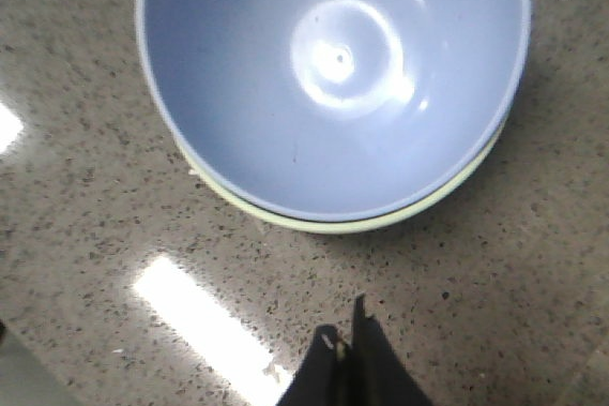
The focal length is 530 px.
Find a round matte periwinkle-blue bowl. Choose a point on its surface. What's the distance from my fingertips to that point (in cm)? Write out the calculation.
Where the fingertips would meet: at (352, 364), depth ≈ 11.7 cm
Round matte periwinkle-blue bowl: at (334, 103), depth ≈ 24.4 cm
Forward = object depth - fingertip depth = 24.4 - 11.7 = 12.7 cm
Right of the fingertips ≈ -0.5 cm
Down from the fingertips ≈ -8.6 cm
Distance = √(forward² + right² + down²) = √(12.7² + (-0.5)² + (-8.6)²) = 15.3 cm
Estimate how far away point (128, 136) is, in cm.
26.5
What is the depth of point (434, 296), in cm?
23.2
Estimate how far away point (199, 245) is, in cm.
24.7
